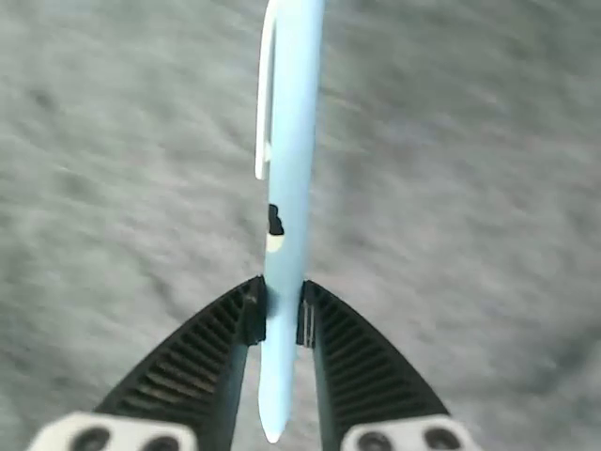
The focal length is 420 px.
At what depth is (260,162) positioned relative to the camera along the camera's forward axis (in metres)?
0.161

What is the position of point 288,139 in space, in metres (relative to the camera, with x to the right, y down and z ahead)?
(-0.005, -0.023, 0.113)

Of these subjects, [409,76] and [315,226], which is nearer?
[409,76]

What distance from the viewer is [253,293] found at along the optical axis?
0.120m

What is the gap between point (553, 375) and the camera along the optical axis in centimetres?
20.1

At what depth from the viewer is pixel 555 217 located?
0.168 meters

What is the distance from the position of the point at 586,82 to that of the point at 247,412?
207mm

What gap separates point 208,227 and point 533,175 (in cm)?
12.9

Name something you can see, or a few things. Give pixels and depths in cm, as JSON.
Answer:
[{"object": "pale-blue pen", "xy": [289, 141], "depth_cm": 11.3}]

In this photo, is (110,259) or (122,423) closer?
(122,423)

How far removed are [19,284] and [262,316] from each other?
13.3 centimetres

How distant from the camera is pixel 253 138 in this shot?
158 millimetres

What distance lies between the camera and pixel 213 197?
16.8 centimetres

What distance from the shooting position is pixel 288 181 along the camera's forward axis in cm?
11.6

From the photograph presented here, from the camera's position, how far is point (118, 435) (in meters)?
0.069

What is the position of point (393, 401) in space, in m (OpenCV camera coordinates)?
(0.017, 0.035, 0.084)

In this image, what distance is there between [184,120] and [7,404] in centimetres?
18.7
